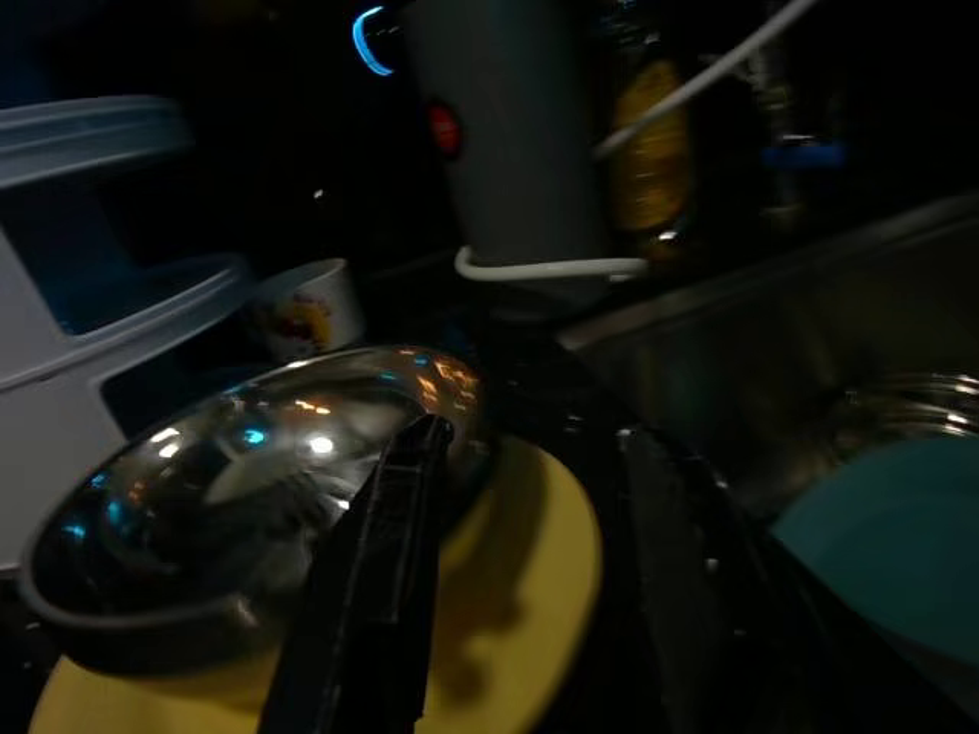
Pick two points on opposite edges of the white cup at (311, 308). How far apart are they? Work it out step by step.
Physical span ≈ 8.1 cm
Edges: (255, 326), (353, 296)
Span in pixels = √((353 − 255)² + (326 − 296)²) = 102 px
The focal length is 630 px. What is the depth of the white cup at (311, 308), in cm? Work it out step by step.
Distance = focal length × physical span / span in pixels = 630 × 8.1 / 102 = 50.0 cm
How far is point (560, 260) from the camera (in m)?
0.483
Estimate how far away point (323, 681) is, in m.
0.060
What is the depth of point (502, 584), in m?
0.226
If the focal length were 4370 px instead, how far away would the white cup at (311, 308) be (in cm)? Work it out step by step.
Distance = focal length × physical span / span in pixels = 4370 × 8.1 / 102 = 347.0 cm
